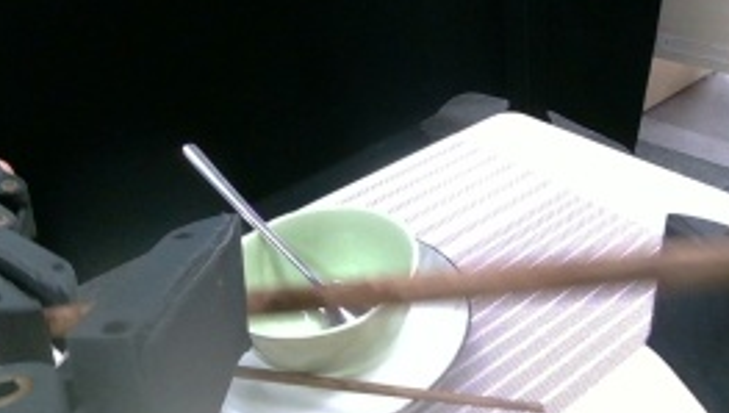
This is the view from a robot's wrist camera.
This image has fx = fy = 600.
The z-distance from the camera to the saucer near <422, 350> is 351 mm.
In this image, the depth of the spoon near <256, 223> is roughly 398 mm.
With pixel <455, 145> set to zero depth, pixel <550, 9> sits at 898 mm.
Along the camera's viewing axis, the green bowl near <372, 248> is 394 mm out.
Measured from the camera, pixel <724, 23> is 1473 mm away.
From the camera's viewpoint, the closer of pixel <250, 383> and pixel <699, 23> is pixel <250, 383>.
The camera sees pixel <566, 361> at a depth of 355 mm.
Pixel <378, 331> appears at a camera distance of 326 mm.
